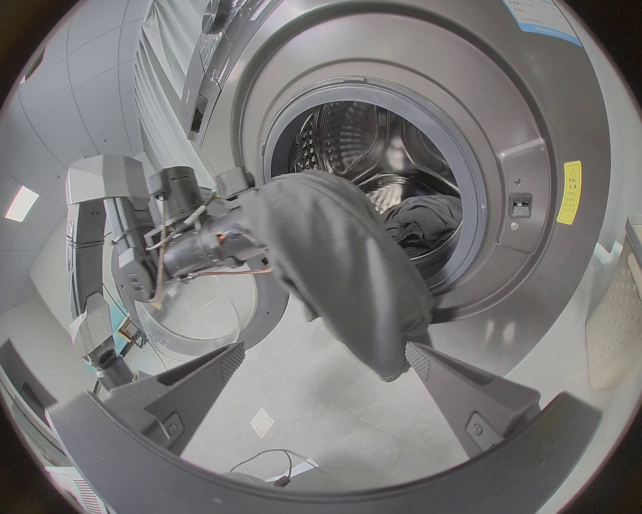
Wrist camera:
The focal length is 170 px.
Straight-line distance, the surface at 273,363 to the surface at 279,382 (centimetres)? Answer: roughly 9.8 cm
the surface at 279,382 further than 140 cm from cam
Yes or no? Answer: no
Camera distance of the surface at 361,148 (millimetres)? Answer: roughly 411 mm
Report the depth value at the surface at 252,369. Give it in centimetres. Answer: roughly 67.6 cm
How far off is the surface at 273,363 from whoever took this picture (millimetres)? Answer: roughly 656 mm
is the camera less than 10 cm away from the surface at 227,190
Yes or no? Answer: no
